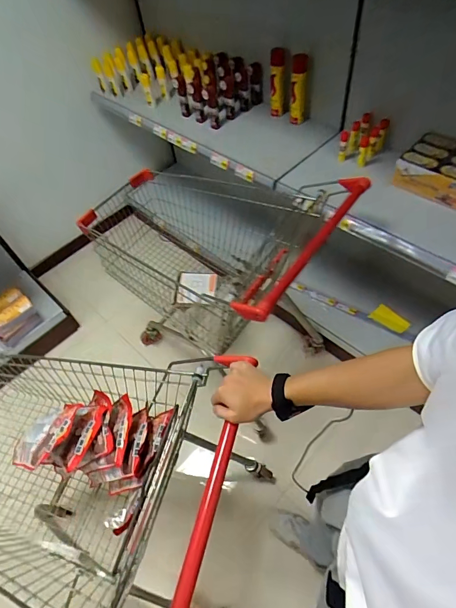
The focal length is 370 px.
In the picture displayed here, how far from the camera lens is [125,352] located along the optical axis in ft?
6.049

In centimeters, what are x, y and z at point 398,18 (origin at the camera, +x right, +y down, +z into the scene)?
(51.5, -86.4, 112.1)

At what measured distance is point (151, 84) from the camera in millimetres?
1623

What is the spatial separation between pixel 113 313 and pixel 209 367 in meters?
1.274

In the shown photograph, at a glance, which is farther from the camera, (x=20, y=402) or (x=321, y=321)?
(x=321, y=321)

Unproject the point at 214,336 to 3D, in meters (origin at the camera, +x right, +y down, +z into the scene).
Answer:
(-0.048, 0.113, 1.280)

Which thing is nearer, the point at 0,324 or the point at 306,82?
the point at 306,82

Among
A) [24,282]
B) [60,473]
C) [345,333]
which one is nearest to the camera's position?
[60,473]

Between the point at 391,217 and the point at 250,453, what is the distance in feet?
3.364

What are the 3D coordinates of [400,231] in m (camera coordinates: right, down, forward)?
(0.527, -0.220, 1.132)

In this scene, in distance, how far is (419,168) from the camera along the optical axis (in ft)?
3.552

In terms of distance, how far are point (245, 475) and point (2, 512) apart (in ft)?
2.658

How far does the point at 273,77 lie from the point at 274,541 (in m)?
1.663

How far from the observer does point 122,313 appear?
1.948m

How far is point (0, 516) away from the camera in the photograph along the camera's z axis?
1035mm

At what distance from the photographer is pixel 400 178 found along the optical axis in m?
1.100

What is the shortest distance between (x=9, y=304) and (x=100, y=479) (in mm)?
1030

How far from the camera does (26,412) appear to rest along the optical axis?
119.8cm

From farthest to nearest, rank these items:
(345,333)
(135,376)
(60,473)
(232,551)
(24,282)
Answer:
(24,282), (345,333), (232,551), (60,473), (135,376)

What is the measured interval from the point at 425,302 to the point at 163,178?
1153 mm

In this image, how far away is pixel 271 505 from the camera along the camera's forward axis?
1.423 metres

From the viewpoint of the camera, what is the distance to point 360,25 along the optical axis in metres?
1.062

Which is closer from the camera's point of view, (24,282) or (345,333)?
(345,333)
